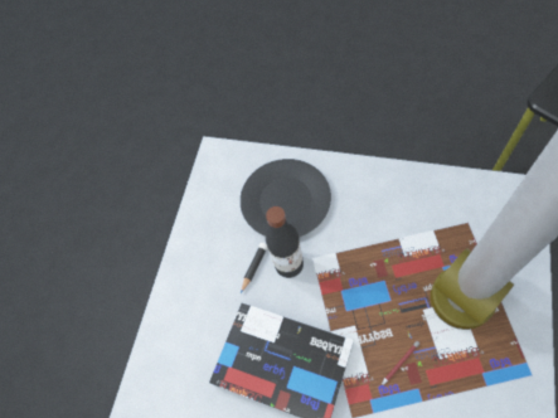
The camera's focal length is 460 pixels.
Q1. What's the spatial distance between the plate at (x=286, y=192) and the surface at (x=124, y=329), in centimeters?
A1. 99.9 centimeters.

Q2. What's the spatial distance between the bottle at (x=284, y=244) and the marker at (x=253, y=266), in centimeters?
A2. 16.0 centimeters.

Q3. What's the spatial distance between the surface at (x=436, y=253) and the box at (x=282, y=364), in centimeters?
A3. 37.7 centimeters.

Q4. What's the spatial distance between the surface at (x=319, y=223) and the surface at (x=260, y=169), in centimeters?
A4. 19.0 centimeters.

Q5. What's the spatial distance between the surface at (x=297, y=179) and the surface at (x=329, y=356), in centimeters?
A5. 39.6 centimeters.

Q6. Of the box at (x=282, y=364) and the plate at (x=286, y=192), which one is farther from the camera?
A6. The plate.

